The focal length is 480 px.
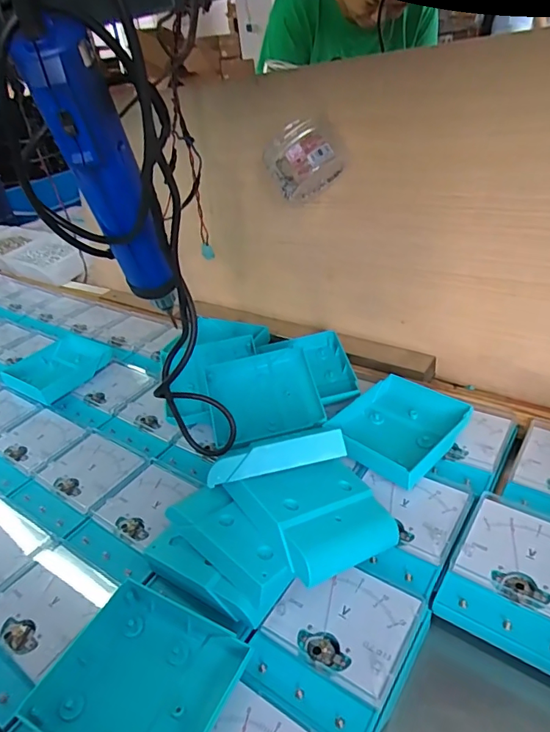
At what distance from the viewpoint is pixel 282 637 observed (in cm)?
34.6

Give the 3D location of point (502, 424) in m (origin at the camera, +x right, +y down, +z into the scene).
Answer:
(0.230, 0.059, 0.491)

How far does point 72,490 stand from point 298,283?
1.252 ft

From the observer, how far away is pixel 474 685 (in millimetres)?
333

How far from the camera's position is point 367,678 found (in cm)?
31.6

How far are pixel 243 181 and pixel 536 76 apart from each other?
1.160 feet

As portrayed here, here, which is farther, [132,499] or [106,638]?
[132,499]

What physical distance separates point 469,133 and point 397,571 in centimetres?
40.9

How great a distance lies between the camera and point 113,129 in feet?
0.958

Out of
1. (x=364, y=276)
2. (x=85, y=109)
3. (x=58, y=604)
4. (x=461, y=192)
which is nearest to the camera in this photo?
(x=85, y=109)

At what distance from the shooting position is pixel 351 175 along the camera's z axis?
0.554m

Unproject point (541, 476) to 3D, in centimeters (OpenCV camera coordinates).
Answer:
(24.0, 9.9, 43.4)

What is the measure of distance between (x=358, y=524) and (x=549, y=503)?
176 mm

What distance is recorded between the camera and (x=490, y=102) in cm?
45.2

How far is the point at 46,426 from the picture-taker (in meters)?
0.586

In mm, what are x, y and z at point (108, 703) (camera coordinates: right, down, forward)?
(-108, 219, 309)

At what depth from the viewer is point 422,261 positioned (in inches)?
21.84

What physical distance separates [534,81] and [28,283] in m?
0.925

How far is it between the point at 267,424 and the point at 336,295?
218 millimetres

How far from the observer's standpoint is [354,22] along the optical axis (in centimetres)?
114.7

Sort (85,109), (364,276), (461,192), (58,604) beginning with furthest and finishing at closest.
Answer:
(364,276), (461,192), (58,604), (85,109)

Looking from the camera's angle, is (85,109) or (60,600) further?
(60,600)

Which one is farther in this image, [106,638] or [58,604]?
[58,604]
